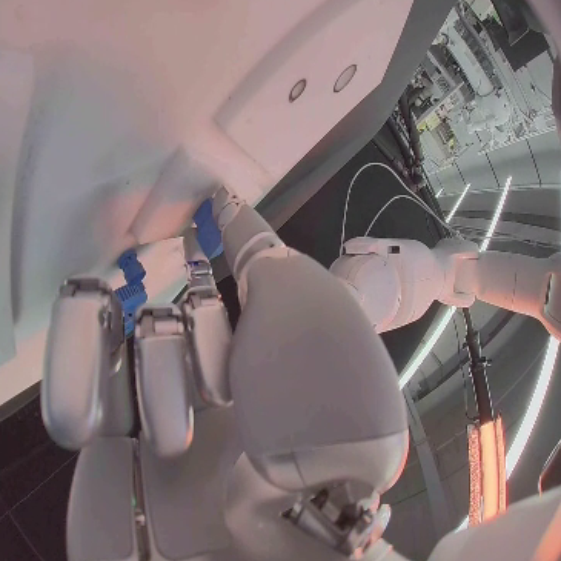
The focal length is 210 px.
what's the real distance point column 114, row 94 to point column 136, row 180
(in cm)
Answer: About 3.9 centimetres apart.
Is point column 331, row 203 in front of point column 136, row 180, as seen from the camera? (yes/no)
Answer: no
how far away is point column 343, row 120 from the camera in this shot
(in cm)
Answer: I'd estimate 21.6 centimetres.
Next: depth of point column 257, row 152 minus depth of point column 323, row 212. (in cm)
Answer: Around -50.3 centimetres, I think.
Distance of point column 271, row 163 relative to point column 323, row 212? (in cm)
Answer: It's about 49.7 centimetres.
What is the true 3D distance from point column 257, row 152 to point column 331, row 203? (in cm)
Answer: Around 54.2 centimetres.
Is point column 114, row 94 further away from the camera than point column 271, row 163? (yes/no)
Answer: no
